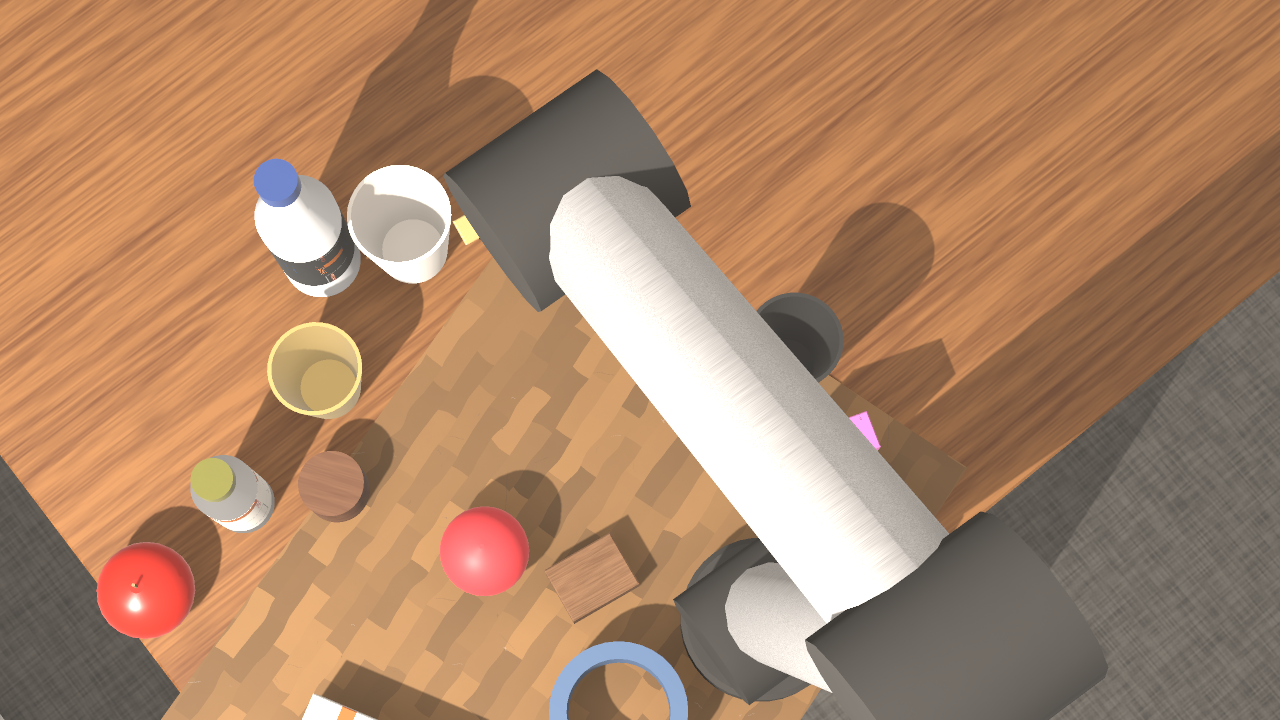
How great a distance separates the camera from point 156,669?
7.877 ft

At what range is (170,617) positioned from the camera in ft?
5.366

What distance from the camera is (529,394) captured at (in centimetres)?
171.7

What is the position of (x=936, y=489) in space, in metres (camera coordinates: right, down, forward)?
(0.227, 0.099, 1.704)

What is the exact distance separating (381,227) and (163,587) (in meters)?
0.321

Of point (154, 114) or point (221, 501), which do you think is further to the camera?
point (154, 114)

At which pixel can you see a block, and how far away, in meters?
(592, 578), 1.666 meters

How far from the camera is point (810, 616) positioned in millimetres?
1197

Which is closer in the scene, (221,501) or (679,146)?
(221,501)

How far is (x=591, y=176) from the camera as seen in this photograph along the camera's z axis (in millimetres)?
1163

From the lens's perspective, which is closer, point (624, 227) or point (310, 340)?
point (624, 227)

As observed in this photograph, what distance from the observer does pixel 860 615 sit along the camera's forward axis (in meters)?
0.981

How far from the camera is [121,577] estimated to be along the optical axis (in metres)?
1.627

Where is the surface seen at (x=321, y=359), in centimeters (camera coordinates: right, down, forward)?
(-24.6, 0.0, 171.7)

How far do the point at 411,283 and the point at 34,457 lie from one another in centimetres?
31.8

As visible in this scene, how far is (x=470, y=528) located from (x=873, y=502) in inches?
26.10

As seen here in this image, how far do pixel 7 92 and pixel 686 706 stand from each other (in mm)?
723

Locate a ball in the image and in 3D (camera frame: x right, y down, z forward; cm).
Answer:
(484,551), at (-11.4, 14.0, 162.7)

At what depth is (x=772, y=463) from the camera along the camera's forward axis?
1.041 m
